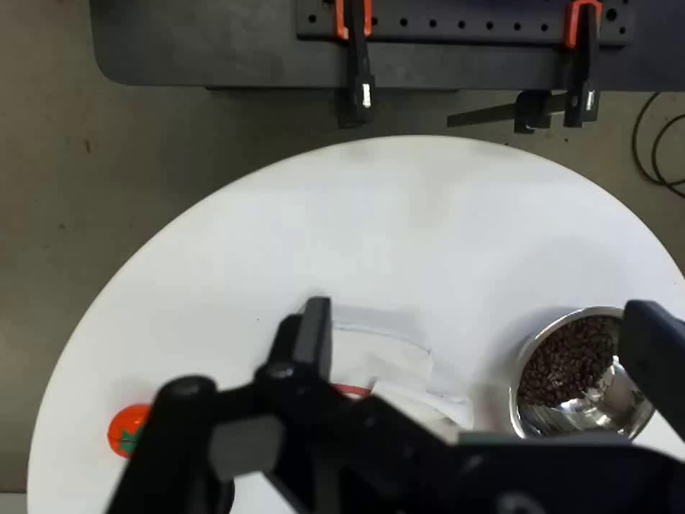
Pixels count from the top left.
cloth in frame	true
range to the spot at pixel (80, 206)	1414mm
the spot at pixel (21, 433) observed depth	1543mm
